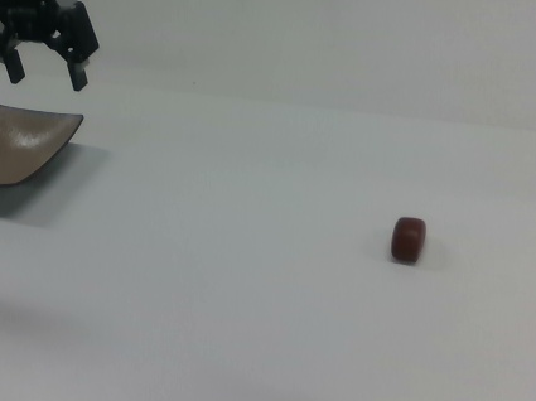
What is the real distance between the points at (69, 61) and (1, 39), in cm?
8.9
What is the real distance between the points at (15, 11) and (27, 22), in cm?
2.3
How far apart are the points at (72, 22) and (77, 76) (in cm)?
7.4
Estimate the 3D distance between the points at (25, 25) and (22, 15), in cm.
1.4
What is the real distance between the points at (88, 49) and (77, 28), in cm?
3.0
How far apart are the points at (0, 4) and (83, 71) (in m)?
0.119
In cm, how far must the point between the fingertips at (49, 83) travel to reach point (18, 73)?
4.5
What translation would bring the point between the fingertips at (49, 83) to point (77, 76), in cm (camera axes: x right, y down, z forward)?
3.8, -0.6, -3.8
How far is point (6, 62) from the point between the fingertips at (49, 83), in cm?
5.6
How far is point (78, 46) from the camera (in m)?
0.838
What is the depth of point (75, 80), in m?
0.872
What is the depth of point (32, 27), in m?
0.844
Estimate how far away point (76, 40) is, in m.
0.836
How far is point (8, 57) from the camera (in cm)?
90.8
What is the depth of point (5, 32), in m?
0.871
